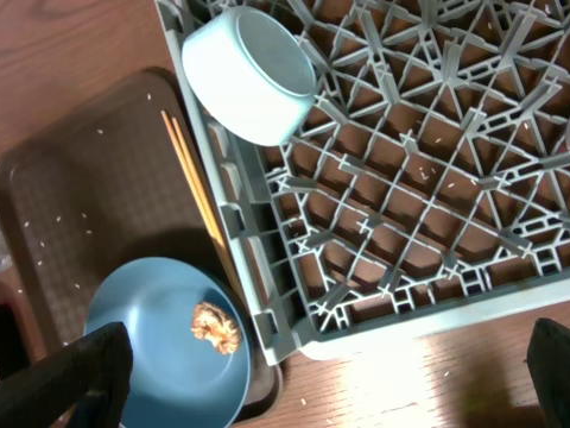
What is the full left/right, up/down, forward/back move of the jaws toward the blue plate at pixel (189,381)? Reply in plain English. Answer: Reaching the blue plate means the fingers travel 16.7 cm to the left, 29.1 cm down and 25.0 cm forward.
